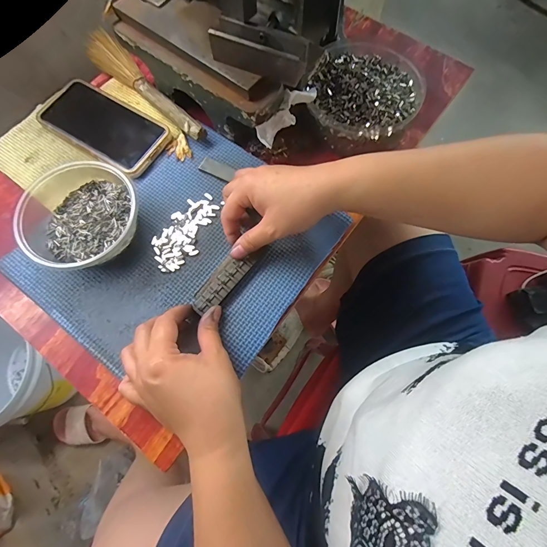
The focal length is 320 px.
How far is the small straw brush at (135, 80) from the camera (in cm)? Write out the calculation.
Edge pixels: (90, 33), (196, 139)
True span parallel to the image plane ≈ 18.6 cm
Span in pixels = √((196 − 90)² + (139 − 33)²) = 150 px
Distance from the camera = focal length × true span ÷ span in pixels = 320 × 18.6 ÷ 150 = 39.7 cm
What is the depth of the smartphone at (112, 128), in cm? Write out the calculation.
Edge pixels: (51, 97), (157, 157)
True span parallel to the image plane ≈ 14.5 cm
Span in pixels = √((157 − 51)² + (157 − 97)²) = 122 px
Distance from the camera = focal length × true span ÷ span in pixels = 320 × 14.5 ÷ 122 = 38.0 cm
